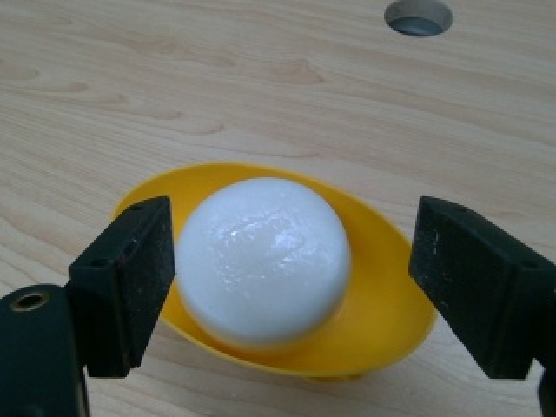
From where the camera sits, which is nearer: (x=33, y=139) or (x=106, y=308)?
(x=106, y=308)

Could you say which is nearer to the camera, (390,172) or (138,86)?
(390,172)

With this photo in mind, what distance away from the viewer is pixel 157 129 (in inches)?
9.86

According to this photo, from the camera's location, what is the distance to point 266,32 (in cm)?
29.4

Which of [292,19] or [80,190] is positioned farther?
[292,19]

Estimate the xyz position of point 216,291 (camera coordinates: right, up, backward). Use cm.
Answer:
(-2.1, -2.8, -12.7)

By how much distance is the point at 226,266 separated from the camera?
0.131 metres

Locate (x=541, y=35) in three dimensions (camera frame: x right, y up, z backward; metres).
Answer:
(0.185, 0.122, -0.272)

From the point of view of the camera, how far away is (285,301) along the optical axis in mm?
125

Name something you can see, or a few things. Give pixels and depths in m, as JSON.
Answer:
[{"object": "white ball", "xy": [264, 261], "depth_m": 0.131}]

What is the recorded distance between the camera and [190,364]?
175 millimetres

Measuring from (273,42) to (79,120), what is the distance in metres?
0.154

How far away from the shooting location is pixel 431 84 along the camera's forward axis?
0.256 m

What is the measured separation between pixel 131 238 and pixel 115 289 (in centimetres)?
1.2

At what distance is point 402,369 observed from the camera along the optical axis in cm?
16.9

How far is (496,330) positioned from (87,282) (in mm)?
77

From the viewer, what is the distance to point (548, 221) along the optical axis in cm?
20.1

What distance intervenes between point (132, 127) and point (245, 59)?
3.82 inches
